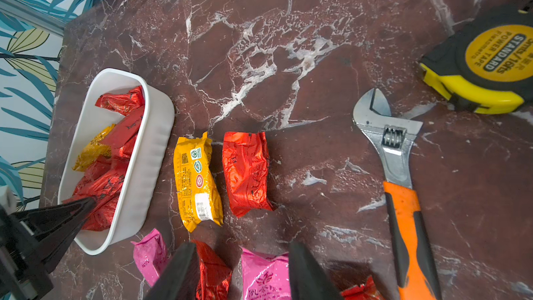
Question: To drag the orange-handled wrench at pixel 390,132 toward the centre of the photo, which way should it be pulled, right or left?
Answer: Left

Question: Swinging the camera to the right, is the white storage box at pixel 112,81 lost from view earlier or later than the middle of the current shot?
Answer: Earlier

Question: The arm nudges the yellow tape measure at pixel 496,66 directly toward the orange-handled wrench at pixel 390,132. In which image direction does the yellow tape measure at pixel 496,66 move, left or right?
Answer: Left

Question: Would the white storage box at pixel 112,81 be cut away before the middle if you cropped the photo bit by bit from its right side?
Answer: No

